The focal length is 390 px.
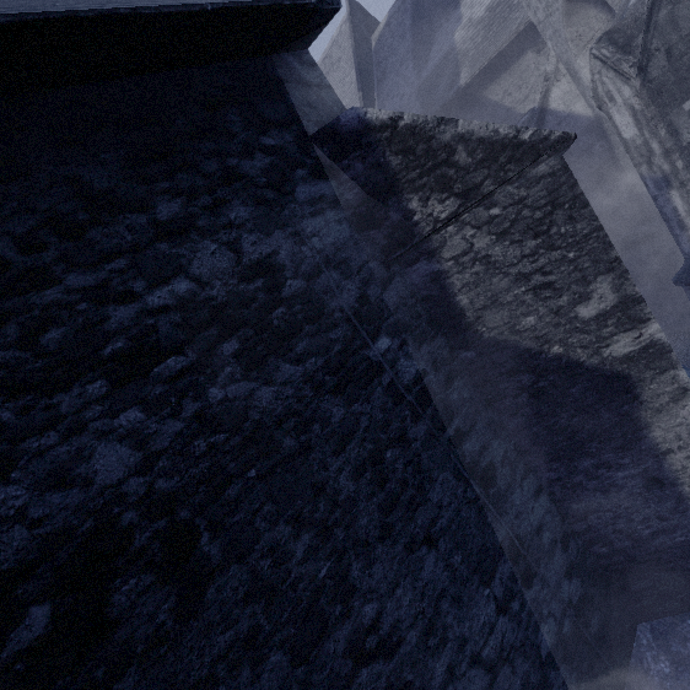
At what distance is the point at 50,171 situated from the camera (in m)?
2.31

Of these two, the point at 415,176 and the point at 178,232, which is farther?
the point at 415,176

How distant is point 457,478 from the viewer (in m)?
3.44

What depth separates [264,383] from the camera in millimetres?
2708

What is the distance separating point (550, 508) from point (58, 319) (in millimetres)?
4489

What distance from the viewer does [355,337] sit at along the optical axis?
3216mm

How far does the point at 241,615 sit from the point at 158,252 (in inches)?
88.8

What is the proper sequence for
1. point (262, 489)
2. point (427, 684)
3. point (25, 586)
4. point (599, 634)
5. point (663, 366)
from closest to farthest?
point (25, 586)
point (262, 489)
point (427, 684)
point (663, 366)
point (599, 634)

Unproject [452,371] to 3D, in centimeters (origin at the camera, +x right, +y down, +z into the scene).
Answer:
(102, 25, 373)

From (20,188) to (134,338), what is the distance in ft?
3.38

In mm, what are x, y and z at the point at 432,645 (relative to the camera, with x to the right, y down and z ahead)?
(647, 2200, 2932)

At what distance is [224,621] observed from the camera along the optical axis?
225cm

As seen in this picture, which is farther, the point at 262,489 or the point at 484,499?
the point at 484,499

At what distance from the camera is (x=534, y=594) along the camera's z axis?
361 cm

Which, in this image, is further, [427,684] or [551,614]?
[551,614]

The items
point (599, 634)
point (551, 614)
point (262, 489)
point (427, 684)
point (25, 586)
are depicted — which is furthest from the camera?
point (599, 634)

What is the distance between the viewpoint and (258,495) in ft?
8.25

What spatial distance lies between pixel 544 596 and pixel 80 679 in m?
3.65

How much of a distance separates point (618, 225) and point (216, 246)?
26.1 ft

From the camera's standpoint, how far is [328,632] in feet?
8.36

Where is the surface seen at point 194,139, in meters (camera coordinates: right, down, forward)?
(-1.10, -1.51, 2.86)

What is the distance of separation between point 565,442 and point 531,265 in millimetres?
1808

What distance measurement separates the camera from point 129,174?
100 inches
